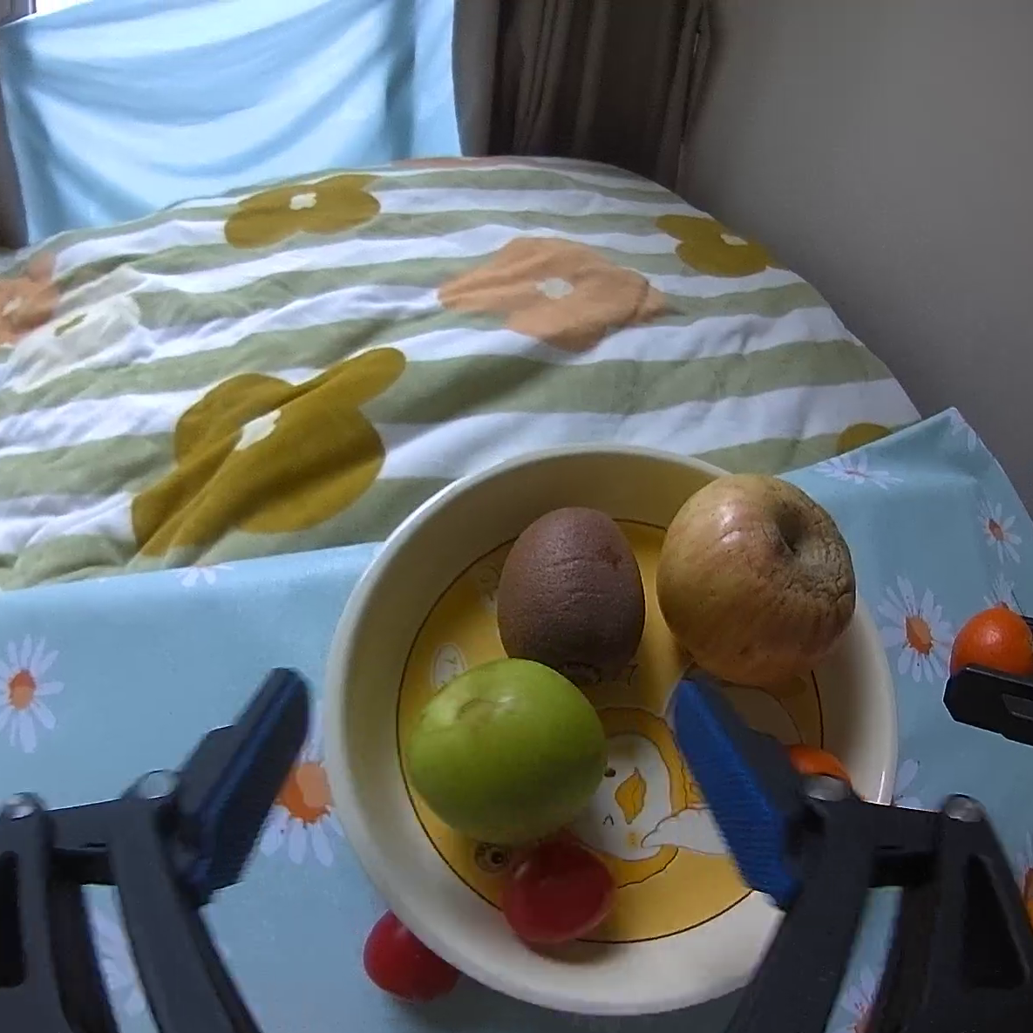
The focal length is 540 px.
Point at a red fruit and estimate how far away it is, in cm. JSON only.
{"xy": [558, 894], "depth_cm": 12.3}
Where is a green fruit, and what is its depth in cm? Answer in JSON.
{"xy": [505, 753], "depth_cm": 12.1}
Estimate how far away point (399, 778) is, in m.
0.16
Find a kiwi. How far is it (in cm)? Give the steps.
Pixel: (567, 584)
Edges: (504, 564), (644, 619)
Size in the image = √((644 − 504)² + (619 − 564)²) = 150 px
Physical size ≈ 5.0 cm
Depth = focal length × physical size / size in the image = 540 × 5.0 / 150 = 18.0 cm
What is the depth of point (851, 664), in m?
0.17
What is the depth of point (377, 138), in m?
1.05
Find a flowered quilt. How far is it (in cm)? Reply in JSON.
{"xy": [258, 371], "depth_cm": 53.8}
